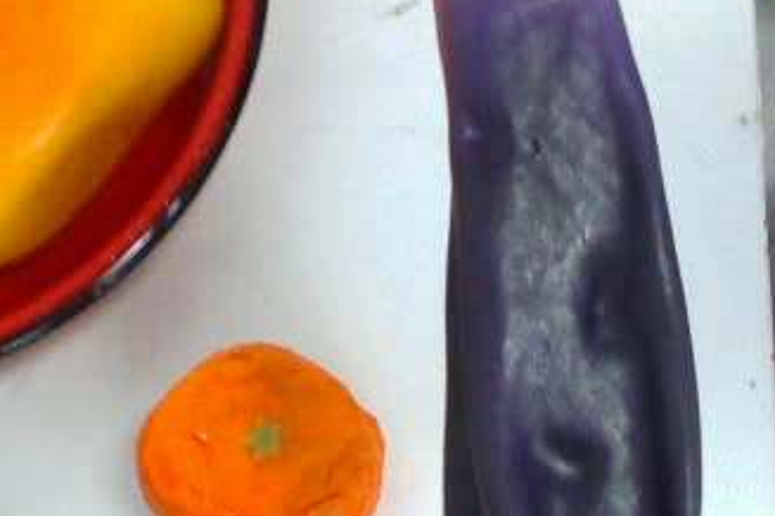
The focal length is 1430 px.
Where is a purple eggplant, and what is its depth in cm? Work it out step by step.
Pixel: (569, 346)
Edges: (449, 383), (693, 363)
Span in pixels = √((693 - 449)² + (383 - 363)²) = 245 px
Real span ≈ 3.4 cm
Depth = focal length · real span / span in pixels = 1430 · 3.4 / 245 = 19.8 cm
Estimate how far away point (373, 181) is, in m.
0.412
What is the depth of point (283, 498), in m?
0.339
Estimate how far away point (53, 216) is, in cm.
38.1
